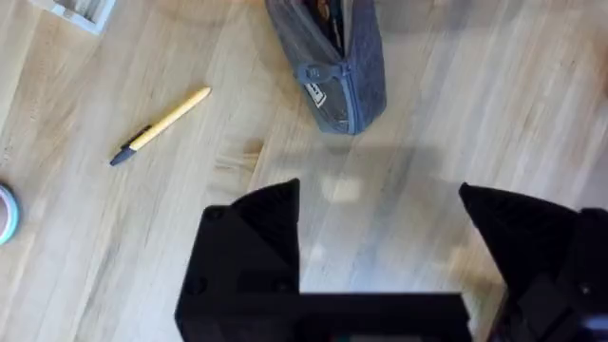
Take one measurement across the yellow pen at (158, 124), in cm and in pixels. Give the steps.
Physical size ~ 14.5 cm
Endpoints: (110, 163), (206, 87)
Size in pixels = sqrt((206 - 110)**2 + (163 - 87)**2) = 122 px
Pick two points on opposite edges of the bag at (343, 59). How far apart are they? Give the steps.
Physical size ~ 8.4 cm
Endpoints: (295, 70), (382, 52)
Size in pixels = sqrt((382 - 295)**2 + (70 - 52)**2) = 89 px
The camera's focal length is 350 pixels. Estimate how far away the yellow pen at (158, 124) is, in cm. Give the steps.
Distance from the camera = focal length * physical size / size in pixels = 350 * 14.5 / 122 = 41.6 cm
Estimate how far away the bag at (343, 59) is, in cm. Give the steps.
Distance from the camera = focal length * physical size / size in pixels = 350 * 8.4 / 89 = 33.0 cm
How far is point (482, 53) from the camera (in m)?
0.362
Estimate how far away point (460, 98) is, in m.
0.363
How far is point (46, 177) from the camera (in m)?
0.426
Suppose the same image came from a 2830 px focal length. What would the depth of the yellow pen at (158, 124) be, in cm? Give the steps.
Distance from the camera = focal length * physical size / size in pixels = 2830 * 14.5 / 122 = 336.4 cm
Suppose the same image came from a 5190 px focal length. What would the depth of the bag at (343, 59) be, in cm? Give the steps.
Distance from the camera = focal length * physical size / size in pixels = 5190 * 8.4 / 89 = 489.8 cm
